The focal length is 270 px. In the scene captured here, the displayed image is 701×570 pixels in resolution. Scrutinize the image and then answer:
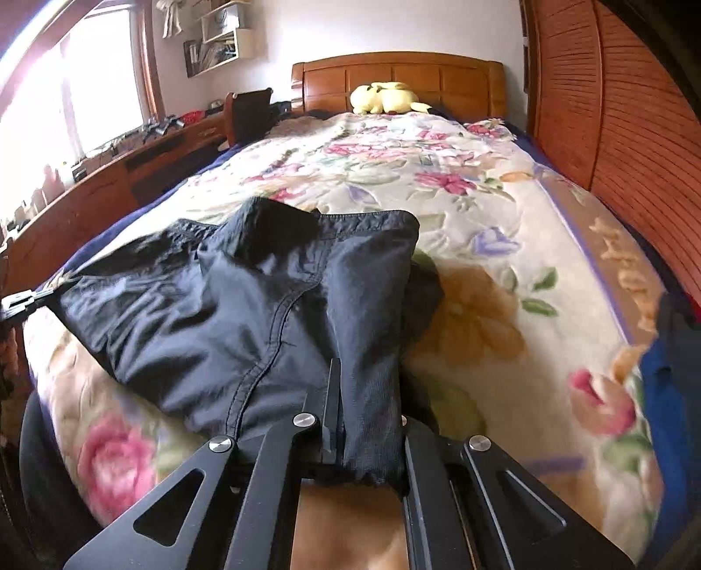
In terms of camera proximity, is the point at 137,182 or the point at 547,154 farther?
the point at 137,182

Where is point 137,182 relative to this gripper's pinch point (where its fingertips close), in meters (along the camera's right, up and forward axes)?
(-1.195, 0.672, 0.942)

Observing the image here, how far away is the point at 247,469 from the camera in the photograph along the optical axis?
6.4cm

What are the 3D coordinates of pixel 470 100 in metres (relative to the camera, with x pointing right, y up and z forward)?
(0.724, 1.197, 1.234)

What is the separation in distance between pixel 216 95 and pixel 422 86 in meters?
1.618

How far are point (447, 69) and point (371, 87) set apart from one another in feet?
1.680

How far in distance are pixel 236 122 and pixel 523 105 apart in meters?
1.744

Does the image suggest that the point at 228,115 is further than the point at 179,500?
Yes

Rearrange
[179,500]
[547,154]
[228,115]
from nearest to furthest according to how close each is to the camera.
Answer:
1. [179,500]
2. [547,154]
3. [228,115]

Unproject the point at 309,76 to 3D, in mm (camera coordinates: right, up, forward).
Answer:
(-286, 1500, 1399)

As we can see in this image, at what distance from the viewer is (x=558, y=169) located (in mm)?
784

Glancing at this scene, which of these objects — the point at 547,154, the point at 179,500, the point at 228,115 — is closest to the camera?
the point at 179,500

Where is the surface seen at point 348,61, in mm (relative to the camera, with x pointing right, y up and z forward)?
(-25, 1545, 1300)

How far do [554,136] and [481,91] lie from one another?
0.712 m

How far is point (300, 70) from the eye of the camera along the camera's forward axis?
4.539ft

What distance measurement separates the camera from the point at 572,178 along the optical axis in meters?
0.681

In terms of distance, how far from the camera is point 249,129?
1273mm

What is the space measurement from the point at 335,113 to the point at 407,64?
591 millimetres

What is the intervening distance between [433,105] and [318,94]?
0.757 metres

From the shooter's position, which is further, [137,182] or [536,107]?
[137,182]

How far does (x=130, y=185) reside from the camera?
1033 millimetres

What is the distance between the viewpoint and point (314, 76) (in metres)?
1.397

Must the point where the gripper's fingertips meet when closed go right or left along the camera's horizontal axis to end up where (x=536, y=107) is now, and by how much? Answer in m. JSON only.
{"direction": "right", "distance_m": 0.926}

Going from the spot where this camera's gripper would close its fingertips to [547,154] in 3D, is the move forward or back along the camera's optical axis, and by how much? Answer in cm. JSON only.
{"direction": "forward", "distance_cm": 73.6}

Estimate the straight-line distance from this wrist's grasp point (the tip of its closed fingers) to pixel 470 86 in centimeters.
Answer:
184.3

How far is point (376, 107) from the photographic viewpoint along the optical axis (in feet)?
4.206

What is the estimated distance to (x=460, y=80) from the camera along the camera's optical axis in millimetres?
1184
